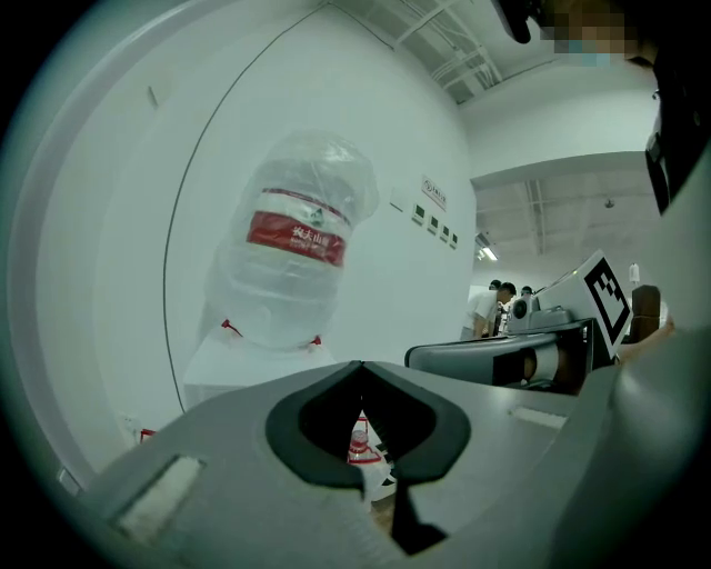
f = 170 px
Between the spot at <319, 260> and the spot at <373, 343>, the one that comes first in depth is the spot at <319, 260>.
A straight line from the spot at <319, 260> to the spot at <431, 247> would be 763 mm long.
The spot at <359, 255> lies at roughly 611 mm from the camera.
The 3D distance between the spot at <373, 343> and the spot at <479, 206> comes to 4179 mm.
